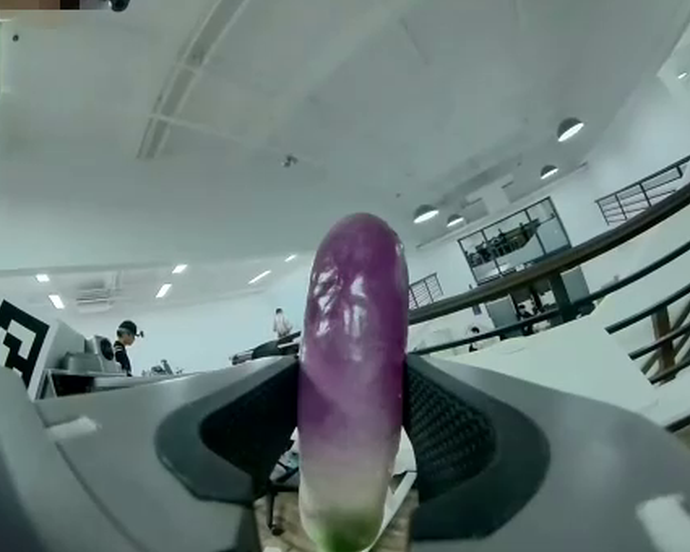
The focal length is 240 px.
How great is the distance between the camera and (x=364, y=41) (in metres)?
1.946

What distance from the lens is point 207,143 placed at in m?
2.673

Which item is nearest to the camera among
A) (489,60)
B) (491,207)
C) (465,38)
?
(465,38)

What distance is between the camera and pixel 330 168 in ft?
13.879

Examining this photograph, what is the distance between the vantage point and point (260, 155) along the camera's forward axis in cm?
326.5

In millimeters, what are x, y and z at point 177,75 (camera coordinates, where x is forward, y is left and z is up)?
(1542, 1562, 1755)

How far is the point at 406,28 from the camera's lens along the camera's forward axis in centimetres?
190.7

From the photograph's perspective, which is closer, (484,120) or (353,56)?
(353,56)

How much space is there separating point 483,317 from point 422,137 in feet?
22.844

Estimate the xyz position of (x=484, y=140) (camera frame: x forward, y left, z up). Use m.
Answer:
(4.592, -3.213, 3.035)

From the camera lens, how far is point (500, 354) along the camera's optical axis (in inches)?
35.06

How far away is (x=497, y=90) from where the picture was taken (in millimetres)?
3116

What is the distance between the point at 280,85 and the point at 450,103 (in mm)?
2867

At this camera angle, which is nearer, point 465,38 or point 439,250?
point 465,38

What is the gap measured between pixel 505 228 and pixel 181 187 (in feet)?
27.523

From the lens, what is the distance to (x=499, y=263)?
281.67 inches

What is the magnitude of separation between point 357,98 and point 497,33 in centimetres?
222.6
